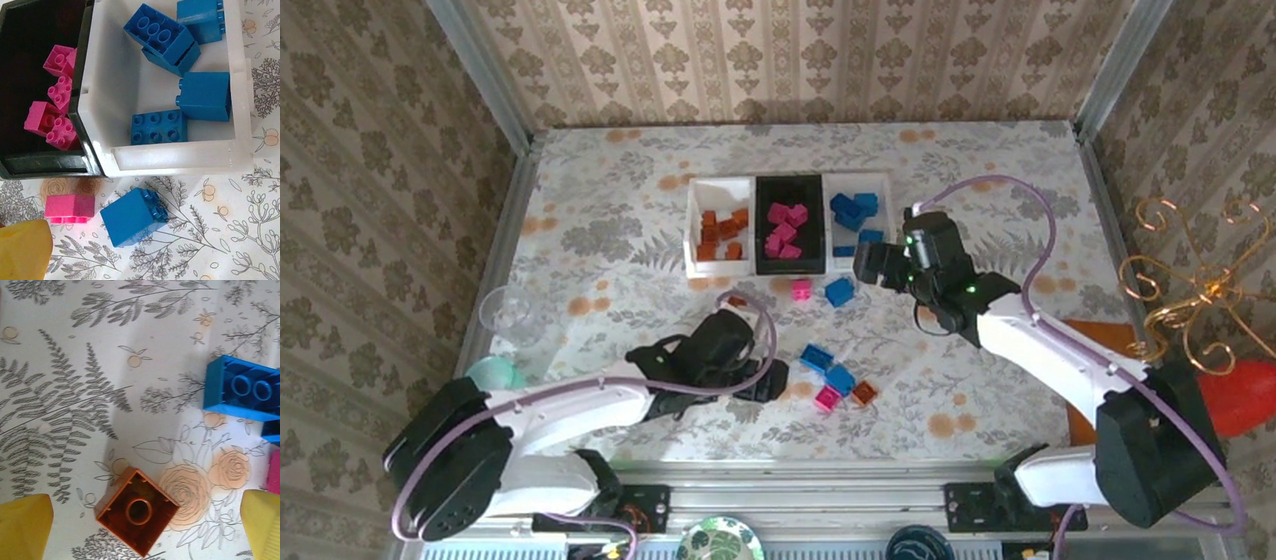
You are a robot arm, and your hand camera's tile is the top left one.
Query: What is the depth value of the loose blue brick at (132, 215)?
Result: The camera is 211 mm from the loose blue brick at (132, 215).
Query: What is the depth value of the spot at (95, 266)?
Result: The camera is 246 mm from the spot at (95, 266).
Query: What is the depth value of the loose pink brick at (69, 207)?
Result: The camera is 237 mm from the loose pink brick at (69, 207).
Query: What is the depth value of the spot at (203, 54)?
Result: The camera is 258 mm from the spot at (203, 54).
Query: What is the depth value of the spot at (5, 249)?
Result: The camera is 74 mm from the spot at (5, 249).
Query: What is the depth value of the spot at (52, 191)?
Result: The camera is 290 mm from the spot at (52, 191).
